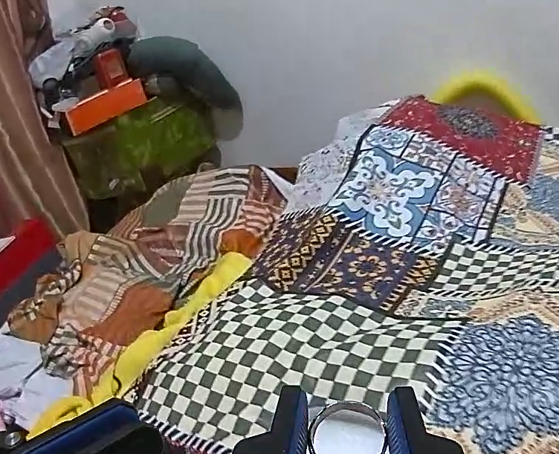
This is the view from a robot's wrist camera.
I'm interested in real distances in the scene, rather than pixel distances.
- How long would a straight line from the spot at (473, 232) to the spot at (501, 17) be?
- 0.954 metres.
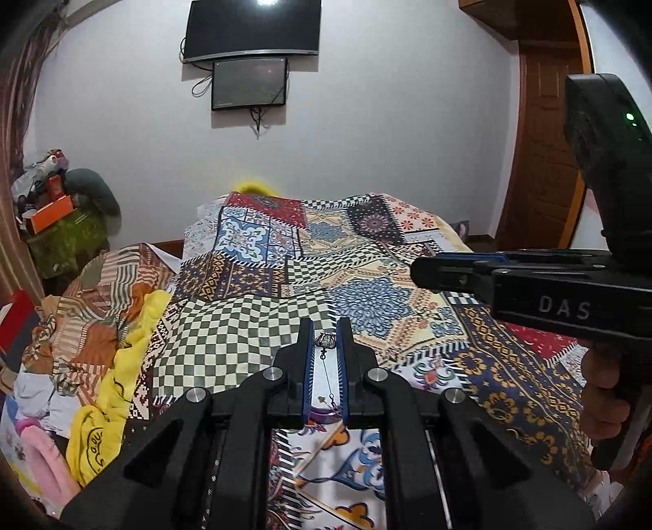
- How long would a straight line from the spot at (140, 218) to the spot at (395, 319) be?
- 1.579 metres.
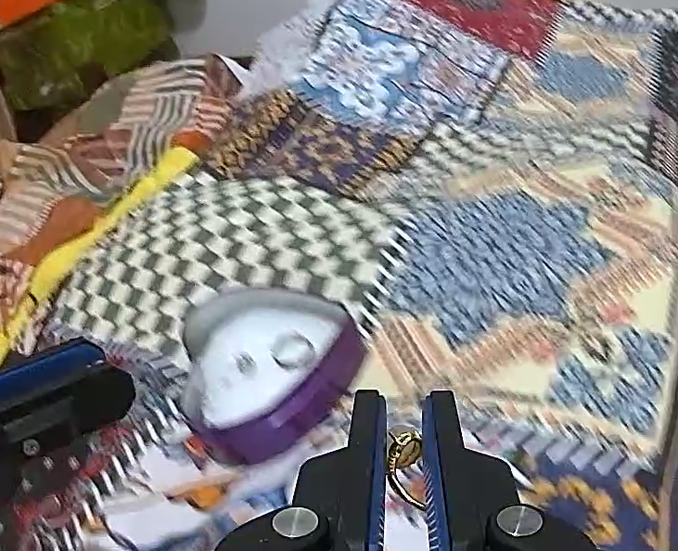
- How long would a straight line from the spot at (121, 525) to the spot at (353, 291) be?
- 0.187 metres.
